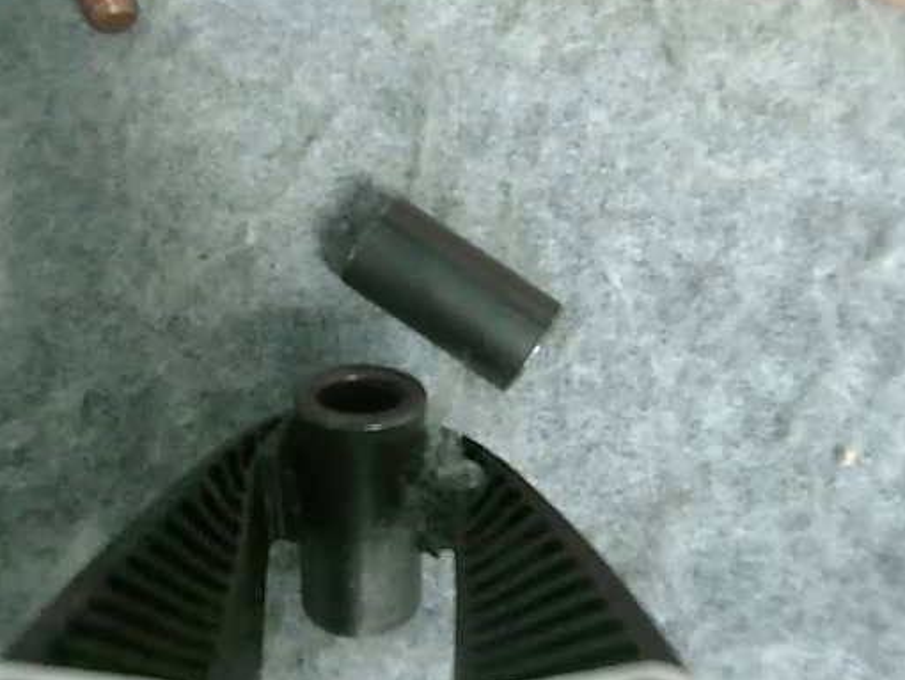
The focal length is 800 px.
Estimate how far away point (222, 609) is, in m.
0.09
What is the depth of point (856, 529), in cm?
13.4
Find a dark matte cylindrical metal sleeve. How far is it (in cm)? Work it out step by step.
Position in the image: (426, 276)
Edges: (365, 233), (535, 349)
Size in pixels = √((535 - 365)² + (349 - 233)²) = 206 px
True size ≈ 3.2 cm
Depth = focal length · true size / size in pixels = 800 · 3.2 / 206 = 12.4 cm
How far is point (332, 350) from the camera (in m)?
0.14
